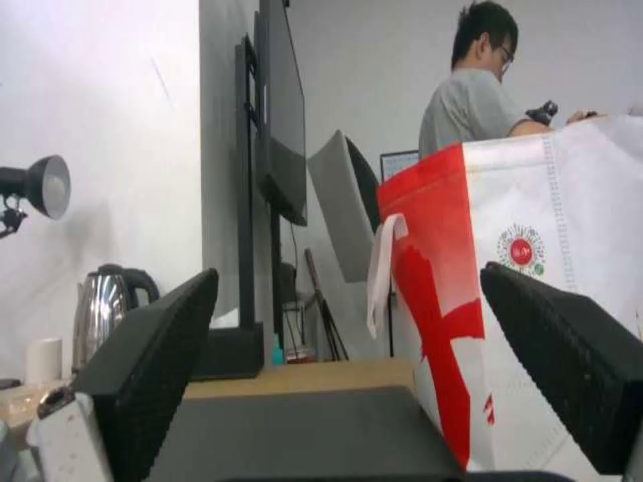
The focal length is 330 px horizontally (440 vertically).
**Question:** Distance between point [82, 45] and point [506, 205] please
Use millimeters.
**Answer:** ~1211 mm.

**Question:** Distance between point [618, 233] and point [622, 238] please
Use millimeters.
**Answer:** ~5 mm.

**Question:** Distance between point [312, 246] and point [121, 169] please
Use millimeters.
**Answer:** ~2086 mm.

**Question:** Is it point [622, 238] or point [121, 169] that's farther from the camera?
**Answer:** Point [121, 169].

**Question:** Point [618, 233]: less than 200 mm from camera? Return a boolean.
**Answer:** False

